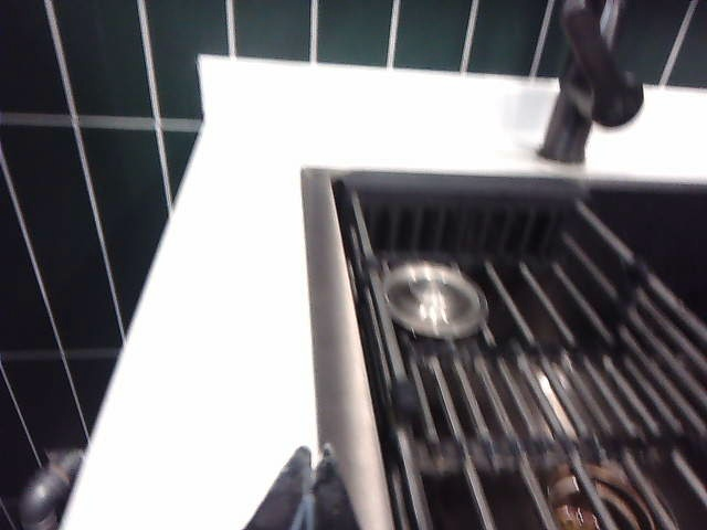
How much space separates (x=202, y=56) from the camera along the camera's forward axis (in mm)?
475

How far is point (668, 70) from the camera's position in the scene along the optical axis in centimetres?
54.7

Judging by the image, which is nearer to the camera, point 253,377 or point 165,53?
point 253,377

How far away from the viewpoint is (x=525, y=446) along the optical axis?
0.288 meters

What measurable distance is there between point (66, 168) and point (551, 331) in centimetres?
49.4

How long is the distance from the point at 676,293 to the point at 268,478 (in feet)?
1.634

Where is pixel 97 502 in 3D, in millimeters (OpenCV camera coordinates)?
(-90, 81, 171)

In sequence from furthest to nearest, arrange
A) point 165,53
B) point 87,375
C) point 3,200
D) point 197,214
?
point 87,375
point 3,200
point 165,53
point 197,214

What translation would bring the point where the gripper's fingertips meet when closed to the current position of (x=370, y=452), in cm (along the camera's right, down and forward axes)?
(1.2, 3.5, 10.1)

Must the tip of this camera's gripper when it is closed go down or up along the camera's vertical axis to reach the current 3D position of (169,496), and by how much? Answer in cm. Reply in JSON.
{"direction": "down", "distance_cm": 4.2}

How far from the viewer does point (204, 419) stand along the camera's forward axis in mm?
203

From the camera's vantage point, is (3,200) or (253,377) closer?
(253,377)

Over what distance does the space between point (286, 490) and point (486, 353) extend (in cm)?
28.8

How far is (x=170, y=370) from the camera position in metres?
0.224

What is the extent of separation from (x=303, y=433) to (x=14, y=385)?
633 millimetres

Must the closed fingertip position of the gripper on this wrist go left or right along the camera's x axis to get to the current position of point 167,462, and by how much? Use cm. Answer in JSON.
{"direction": "left", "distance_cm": 6.3}

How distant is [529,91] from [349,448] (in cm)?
45.2

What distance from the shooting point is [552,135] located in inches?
19.11

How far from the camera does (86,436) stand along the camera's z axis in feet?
2.368

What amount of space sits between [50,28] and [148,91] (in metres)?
0.092

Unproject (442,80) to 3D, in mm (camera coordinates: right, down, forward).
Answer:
(81, -190, 511)

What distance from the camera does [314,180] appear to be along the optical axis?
1.313 feet

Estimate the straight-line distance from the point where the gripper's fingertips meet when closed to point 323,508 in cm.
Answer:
1.6

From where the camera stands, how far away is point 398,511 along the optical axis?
0.657ft

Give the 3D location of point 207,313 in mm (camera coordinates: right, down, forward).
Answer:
(-80, 24, 259)

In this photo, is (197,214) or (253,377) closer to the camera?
(253,377)

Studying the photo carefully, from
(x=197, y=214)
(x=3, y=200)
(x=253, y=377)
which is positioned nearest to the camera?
(x=253, y=377)
